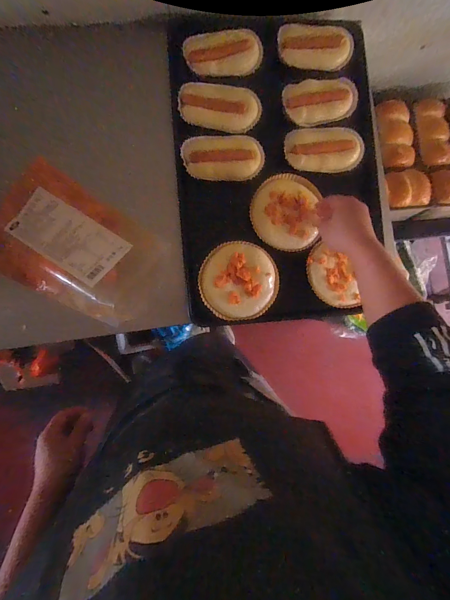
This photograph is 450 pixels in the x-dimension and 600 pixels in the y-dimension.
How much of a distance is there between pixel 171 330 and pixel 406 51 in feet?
3.734

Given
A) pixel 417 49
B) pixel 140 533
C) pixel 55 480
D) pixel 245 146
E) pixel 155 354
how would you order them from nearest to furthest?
pixel 140 533, pixel 55 480, pixel 245 146, pixel 417 49, pixel 155 354

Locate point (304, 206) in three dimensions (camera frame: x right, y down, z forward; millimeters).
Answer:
(157, -183, 588)

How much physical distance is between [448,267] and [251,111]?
1.477m

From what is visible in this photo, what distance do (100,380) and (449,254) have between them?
1.827m

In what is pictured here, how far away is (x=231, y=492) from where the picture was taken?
23.4cm

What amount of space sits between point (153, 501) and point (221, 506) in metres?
0.055

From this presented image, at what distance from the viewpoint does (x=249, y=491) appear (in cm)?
23.2

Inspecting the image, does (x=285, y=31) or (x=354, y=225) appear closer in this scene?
(x=354, y=225)

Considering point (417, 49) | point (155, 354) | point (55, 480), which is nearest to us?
point (55, 480)

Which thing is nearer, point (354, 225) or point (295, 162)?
point (354, 225)

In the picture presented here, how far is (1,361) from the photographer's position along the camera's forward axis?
3.198 ft

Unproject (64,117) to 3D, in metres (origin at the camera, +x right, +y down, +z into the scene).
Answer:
(-0.319, -0.362, 0.593)

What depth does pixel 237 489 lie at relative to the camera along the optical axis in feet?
0.772

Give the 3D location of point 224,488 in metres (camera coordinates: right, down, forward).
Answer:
(0.000, 0.150, 0.238)

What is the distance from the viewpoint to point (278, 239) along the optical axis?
589 millimetres

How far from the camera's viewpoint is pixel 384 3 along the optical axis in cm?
64.8

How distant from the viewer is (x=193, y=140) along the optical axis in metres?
0.580

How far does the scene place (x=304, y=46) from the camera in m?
0.602

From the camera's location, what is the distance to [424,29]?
724mm

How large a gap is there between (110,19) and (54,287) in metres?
0.543

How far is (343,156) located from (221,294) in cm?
37.3
